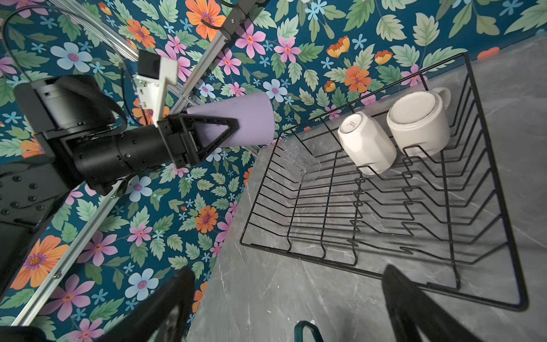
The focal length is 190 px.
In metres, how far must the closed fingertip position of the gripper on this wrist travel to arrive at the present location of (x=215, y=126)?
0.236

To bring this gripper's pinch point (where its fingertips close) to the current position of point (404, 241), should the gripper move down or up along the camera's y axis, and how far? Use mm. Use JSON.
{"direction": "down", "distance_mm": 71}

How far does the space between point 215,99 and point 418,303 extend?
0.836 m

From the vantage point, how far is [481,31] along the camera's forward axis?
0.363 metres

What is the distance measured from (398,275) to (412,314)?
14 millimetres

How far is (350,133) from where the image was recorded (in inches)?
13.70

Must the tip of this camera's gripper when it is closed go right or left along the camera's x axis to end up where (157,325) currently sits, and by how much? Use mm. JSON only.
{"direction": "left", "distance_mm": 48}

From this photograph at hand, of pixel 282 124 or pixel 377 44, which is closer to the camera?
pixel 377 44

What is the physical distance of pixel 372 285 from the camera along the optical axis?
1.094 feet

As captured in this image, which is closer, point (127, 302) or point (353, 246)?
point (353, 246)

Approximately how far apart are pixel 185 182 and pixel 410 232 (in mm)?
757

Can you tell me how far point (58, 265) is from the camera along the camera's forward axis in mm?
507

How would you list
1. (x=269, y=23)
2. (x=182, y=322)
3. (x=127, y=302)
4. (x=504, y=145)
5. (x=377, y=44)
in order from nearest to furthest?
1. (x=182, y=322)
2. (x=504, y=145)
3. (x=377, y=44)
4. (x=269, y=23)
5. (x=127, y=302)

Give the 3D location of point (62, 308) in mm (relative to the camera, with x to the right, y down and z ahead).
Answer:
(-610, 365, 531)

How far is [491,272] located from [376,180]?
0.696ft

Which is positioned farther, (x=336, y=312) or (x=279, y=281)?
(x=279, y=281)

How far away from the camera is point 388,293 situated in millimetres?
86

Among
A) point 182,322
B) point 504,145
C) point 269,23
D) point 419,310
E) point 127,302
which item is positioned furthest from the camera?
point 127,302

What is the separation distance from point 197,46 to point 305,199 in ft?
1.815

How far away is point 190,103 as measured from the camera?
798 millimetres

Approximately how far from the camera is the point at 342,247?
40.5 centimetres

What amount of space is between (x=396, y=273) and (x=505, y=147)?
376mm

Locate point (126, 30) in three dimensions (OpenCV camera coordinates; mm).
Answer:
(-524, -423, 638)

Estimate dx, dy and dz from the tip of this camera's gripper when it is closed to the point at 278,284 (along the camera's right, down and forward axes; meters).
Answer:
(-0.009, 0.222, 0.381)

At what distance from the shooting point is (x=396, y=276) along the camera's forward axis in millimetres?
81

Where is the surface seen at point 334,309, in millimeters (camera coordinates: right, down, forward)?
(98, 249, 357)

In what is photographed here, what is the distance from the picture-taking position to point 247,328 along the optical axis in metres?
0.476
